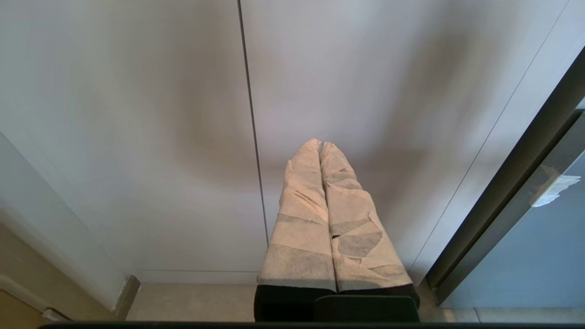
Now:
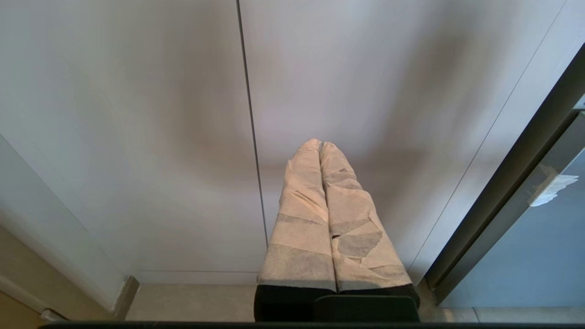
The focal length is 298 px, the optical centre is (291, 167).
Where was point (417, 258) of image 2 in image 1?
[417, 259]
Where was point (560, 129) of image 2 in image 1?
[561, 130]
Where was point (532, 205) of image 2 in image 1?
[533, 206]
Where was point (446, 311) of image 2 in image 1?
[446, 312]
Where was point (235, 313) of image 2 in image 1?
[236, 313]
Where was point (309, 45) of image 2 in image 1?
[309, 46]
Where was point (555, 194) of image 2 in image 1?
[557, 195]
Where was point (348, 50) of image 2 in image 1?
[349, 51]
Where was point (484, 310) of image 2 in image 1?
[485, 311]
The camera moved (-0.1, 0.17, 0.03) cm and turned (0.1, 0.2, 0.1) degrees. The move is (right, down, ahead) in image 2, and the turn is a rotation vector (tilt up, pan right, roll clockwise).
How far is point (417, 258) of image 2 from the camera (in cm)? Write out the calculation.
Same point in image 1: (417, 259)
Lens distortion: small
Without the rotation = (417, 259) rotated by (-0.1, -0.2, -0.1) degrees = (416, 259)
Shift in x = 416 − 417 = -1 px, too small to triangulate
Depth ≈ 88.9 cm
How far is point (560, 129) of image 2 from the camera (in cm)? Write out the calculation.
Same point in image 1: (561, 130)
Lens distortion: small
Without the rotation = (561, 130) rotated by (-0.1, -0.2, -0.1) degrees = (559, 130)
Shift in x = 559 − 560 = -1 px, too small to triangulate
Depth ≈ 51.2 cm
